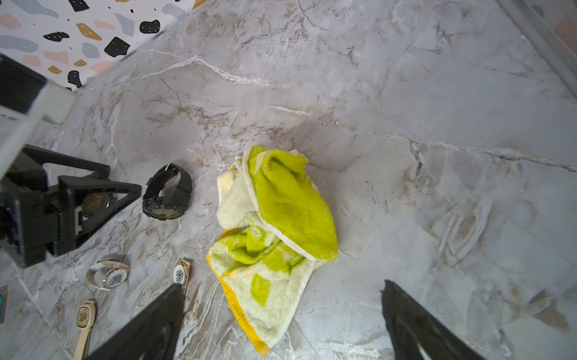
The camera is 25.5 cm above the work surface.
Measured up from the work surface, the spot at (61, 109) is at 17.2 cm.
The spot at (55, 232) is 15.2 cm above the work surface.
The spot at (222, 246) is 1.7 cm above the work surface.
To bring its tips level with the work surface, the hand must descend 15.6 cm.
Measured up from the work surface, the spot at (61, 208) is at 15.3 cm.
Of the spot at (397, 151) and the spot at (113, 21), the spot at (113, 21) is higher.
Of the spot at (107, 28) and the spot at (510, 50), the spot at (510, 50) is lower.
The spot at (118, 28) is 2.9 cm above the work surface.
